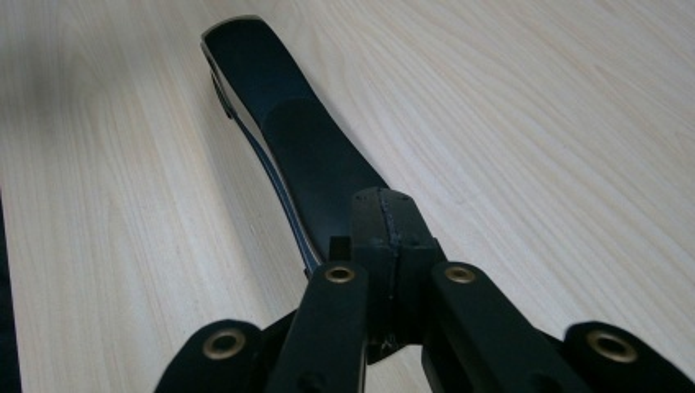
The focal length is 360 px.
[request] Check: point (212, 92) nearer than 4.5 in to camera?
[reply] no
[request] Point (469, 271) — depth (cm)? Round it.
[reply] 8 cm or so.
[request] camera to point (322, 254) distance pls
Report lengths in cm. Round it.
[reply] About 15 cm.
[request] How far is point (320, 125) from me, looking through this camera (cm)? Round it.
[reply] It's roughly 19 cm from the lens.
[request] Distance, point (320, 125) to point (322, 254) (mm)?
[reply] Close to 72 mm.
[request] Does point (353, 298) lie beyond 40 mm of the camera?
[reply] yes
